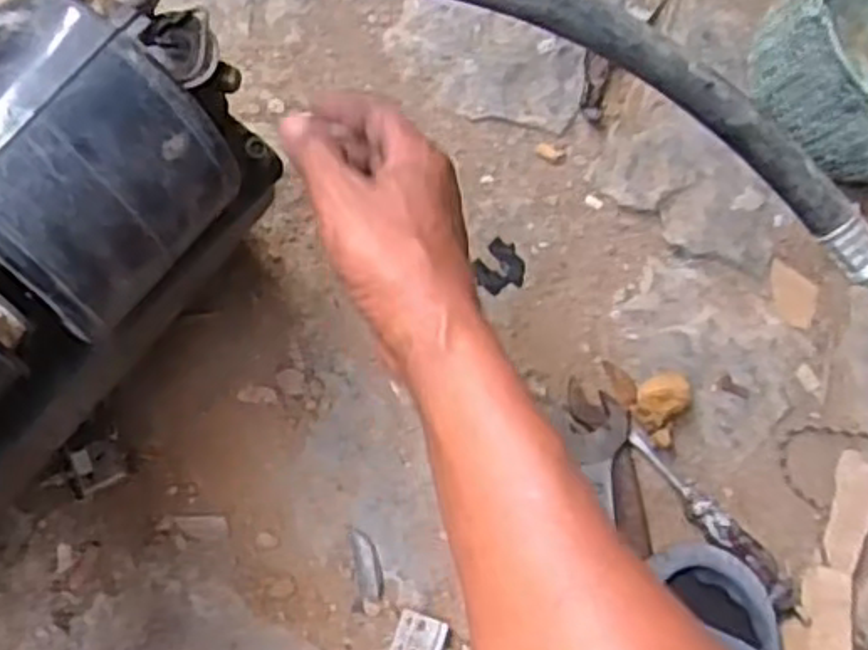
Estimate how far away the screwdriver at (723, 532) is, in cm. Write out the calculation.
Edge pixels: (627, 435), (797, 606)
Actual size across the view ≈ 17.7 cm
Size in pixels = √((797 - 627)² + (606 - 435)²) = 241 px
Focal length ≈ 970 px
Depth = focal length · actual size / size in pixels = 970 · 17.7 / 241 = 71.2 cm
